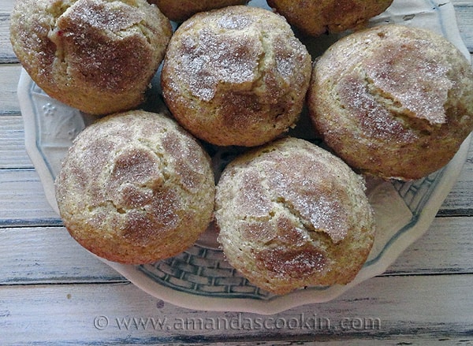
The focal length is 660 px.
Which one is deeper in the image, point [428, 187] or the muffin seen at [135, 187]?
point [428, 187]
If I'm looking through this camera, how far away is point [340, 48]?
roughly 32.6 cm
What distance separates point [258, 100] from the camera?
roughly 30.9 cm
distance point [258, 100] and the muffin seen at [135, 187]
roughly 7.0 cm
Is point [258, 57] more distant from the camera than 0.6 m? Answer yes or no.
no
